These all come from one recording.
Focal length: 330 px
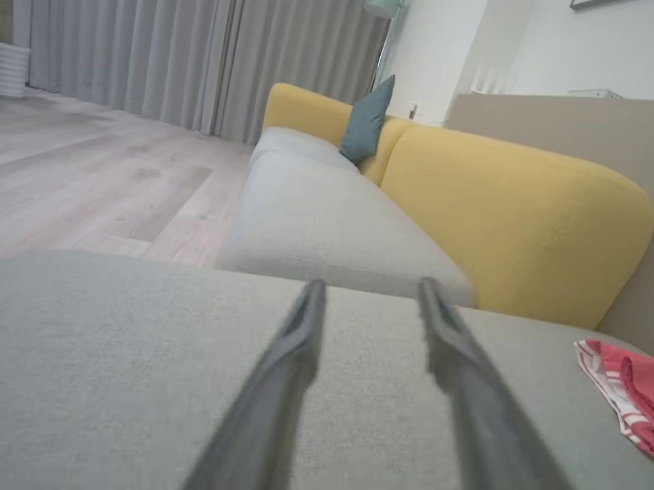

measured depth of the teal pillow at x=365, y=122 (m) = 1.89
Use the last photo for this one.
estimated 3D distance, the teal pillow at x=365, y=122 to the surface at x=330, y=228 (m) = 1.33
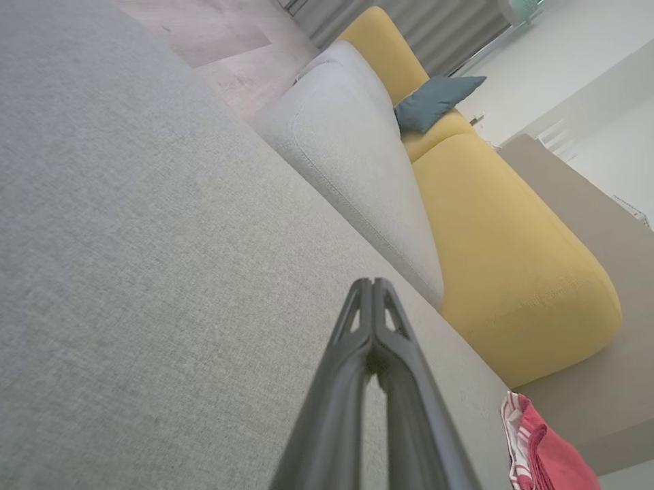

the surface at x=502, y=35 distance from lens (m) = 3.09
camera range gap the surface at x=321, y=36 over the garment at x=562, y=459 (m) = 2.92
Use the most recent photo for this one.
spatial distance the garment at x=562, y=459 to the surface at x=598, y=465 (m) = 0.57
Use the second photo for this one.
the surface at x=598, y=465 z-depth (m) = 0.73
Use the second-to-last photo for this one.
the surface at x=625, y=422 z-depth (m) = 0.32
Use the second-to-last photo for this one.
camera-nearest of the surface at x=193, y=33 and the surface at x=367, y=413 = surface at x=367, y=413
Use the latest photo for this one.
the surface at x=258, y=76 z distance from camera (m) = 1.63
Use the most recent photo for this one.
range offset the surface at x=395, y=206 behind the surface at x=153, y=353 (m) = 0.58
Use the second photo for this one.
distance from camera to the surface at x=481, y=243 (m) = 0.90
